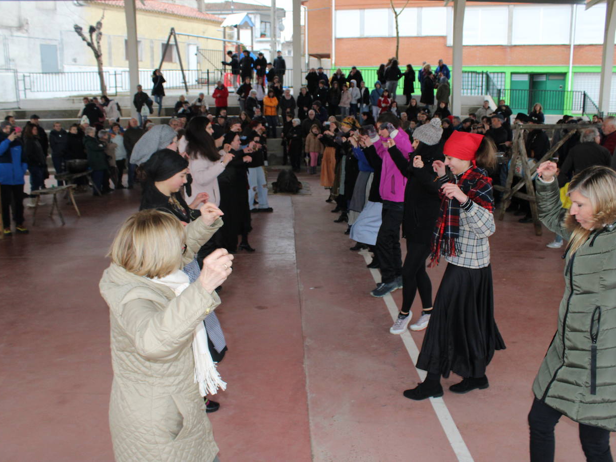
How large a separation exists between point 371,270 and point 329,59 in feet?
98.2

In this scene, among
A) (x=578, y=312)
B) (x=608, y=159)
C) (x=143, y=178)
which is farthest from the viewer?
(x=608, y=159)

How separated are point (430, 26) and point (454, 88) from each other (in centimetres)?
1591

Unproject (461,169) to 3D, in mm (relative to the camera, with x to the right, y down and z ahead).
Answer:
(1039, -417, 3979)

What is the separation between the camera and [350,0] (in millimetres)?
32968

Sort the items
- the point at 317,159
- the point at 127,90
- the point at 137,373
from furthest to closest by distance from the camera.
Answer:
the point at 127,90 → the point at 317,159 → the point at 137,373

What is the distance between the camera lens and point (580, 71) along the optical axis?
31736 mm

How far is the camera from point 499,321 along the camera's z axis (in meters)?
5.49

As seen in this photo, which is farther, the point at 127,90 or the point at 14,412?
the point at 127,90

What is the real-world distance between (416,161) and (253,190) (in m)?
6.40

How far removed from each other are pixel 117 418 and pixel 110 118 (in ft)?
60.5

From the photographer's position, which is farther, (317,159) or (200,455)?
(317,159)

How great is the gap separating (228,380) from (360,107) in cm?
1683

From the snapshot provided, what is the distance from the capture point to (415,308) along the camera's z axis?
5844 millimetres

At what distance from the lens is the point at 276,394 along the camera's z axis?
13.8 ft

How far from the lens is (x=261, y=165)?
9927 mm

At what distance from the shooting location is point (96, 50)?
2459 centimetres

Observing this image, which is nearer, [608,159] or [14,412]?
[14,412]

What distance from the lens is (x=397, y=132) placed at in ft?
17.8

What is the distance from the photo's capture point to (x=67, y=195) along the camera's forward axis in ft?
41.2

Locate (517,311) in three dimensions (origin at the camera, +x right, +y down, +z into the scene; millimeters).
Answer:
(2044, 784, 5732)

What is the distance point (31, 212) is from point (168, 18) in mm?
28364

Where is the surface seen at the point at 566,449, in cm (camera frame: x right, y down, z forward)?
(153, 130, 349)
